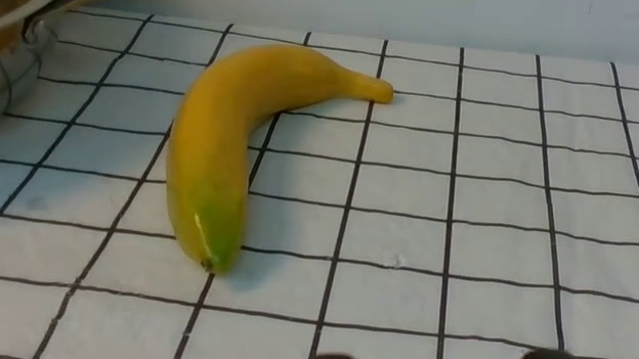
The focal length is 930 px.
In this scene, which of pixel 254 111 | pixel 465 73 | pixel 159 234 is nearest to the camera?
pixel 159 234

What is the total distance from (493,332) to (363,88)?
7.39 inches

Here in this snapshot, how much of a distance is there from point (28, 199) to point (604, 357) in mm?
257

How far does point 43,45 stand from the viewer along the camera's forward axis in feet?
1.52

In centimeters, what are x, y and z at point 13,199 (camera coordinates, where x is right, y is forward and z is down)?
(-13.3, 42.6, 0.9)

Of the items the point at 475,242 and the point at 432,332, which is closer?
the point at 432,332

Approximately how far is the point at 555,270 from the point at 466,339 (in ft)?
0.21

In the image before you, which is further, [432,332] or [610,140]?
[610,140]

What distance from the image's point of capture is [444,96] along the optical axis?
52.5 centimetres

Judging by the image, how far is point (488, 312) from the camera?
14.82 inches

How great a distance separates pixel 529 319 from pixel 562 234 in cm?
6.5

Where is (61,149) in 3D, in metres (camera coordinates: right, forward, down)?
(-0.122, 0.461, -0.014)

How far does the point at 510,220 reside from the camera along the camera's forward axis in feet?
1.41

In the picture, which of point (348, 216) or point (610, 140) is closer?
point (348, 216)

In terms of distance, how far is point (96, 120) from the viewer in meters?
0.48

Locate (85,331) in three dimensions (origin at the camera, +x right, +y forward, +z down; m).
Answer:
(-0.087, 0.360, 0.057)

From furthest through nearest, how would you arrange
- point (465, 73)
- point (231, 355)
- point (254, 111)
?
point (465, 73) > point (254, 111) > point (231, 355)

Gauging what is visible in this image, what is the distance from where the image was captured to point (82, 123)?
0.48 meters

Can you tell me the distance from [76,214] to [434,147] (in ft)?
0.59

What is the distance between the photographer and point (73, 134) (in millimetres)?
472

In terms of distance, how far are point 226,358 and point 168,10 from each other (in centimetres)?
30.7

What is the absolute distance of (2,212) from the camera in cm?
41.9

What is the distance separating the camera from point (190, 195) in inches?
15.35
